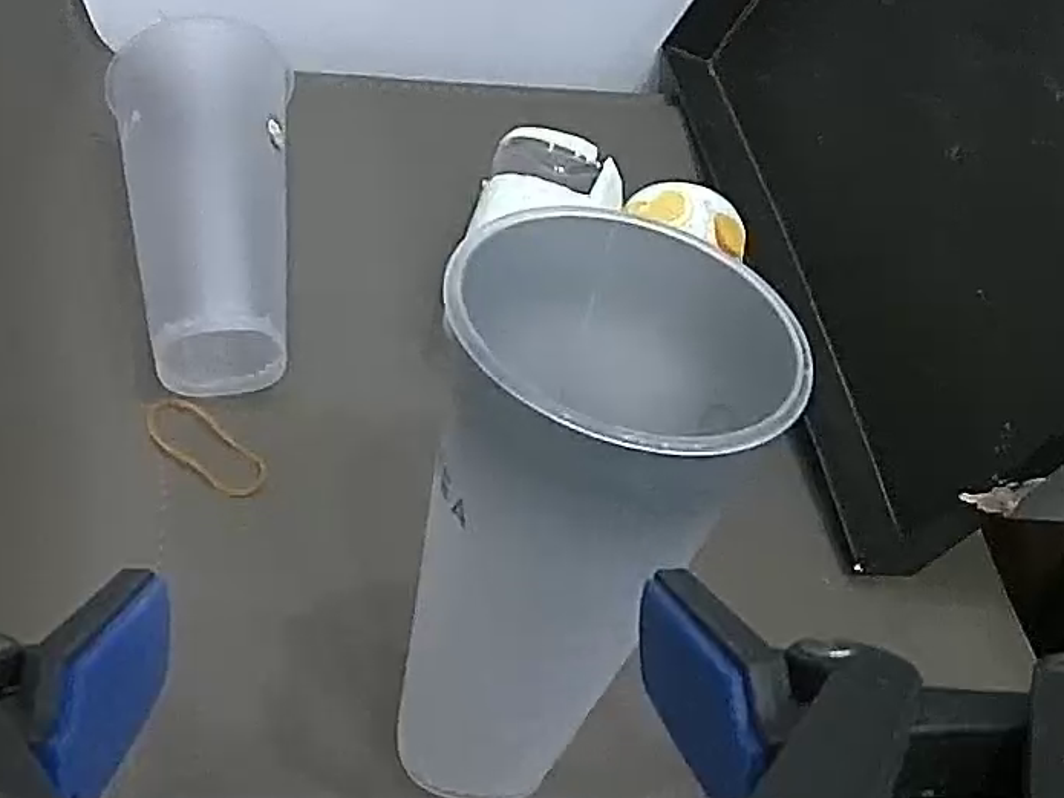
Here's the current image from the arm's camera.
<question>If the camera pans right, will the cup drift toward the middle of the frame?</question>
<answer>No</answer>
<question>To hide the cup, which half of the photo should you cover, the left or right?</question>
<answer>Left</answer>
